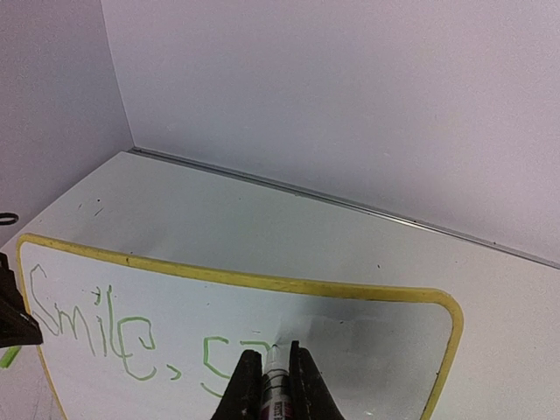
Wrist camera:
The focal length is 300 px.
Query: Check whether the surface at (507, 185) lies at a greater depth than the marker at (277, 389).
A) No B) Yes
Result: B
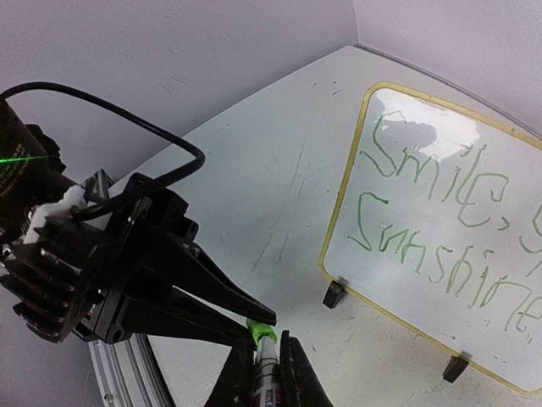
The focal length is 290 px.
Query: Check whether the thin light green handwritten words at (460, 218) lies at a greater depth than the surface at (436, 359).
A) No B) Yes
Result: A
